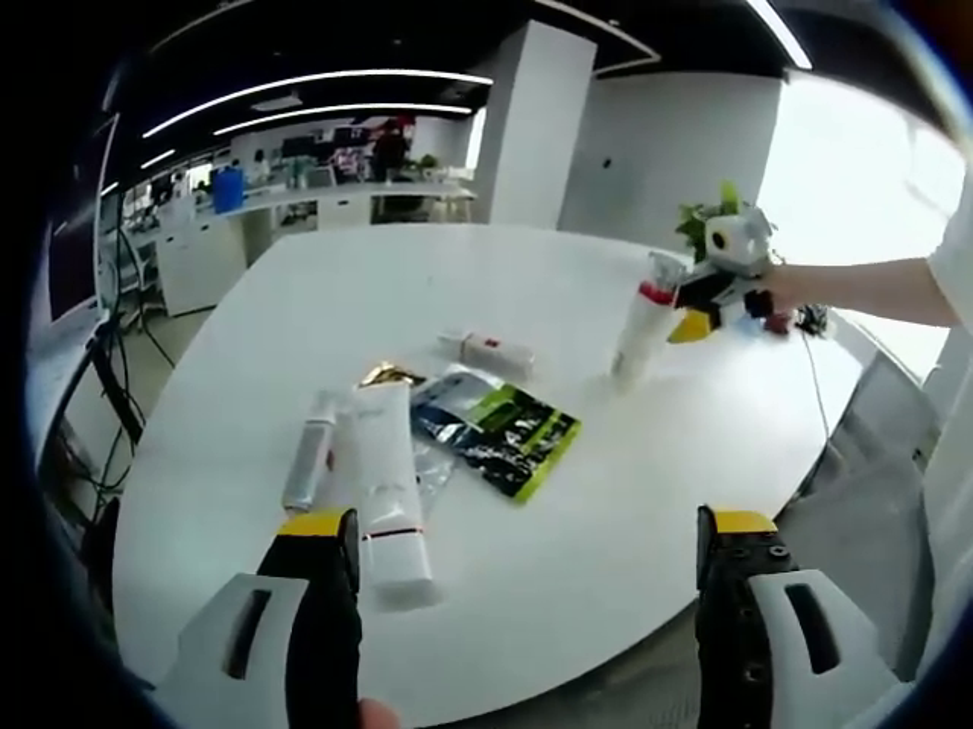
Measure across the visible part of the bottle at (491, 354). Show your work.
Actual span ≈ 11.5 cm
Endpoints: (440, 341), (533, 365)
Span in pixels = √((533 − 440)² + (365 − 341)²) = 96 px
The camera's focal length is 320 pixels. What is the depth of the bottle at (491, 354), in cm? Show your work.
Distance from the camera = focal length × actual span / span in pixels = 320 × 11.5 / 96 = 38.3 cm
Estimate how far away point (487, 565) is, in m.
0.189
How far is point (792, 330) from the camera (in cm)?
88.8
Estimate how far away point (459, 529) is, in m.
0.209
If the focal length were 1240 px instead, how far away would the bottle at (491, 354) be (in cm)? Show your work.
Distance from the camera = focal length × actual span / span in pixels = 1240 × 11.5 / 96 = 148.5 cm
